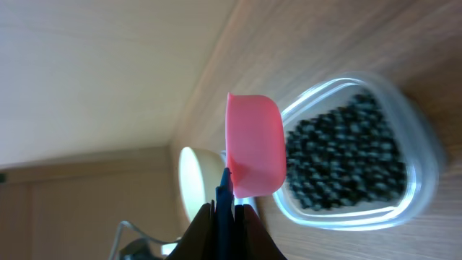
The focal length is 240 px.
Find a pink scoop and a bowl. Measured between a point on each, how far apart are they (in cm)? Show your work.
Pink scoop: pixel (255, 145), depth ≈ 13.6 cm
Bowl: pixel (369, 216), depth ≈ 16.9 cm
Gap across the image ≈ 10.3 cm
Depth gap = 16.9 − 13.6 = 3.3 cm
Distance = √(gap across the image² + depth gap²) = √(10.3² + 3.3²) = 10.8 cm
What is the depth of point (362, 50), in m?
0.238
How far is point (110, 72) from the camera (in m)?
0.586
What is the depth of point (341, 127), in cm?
21.4
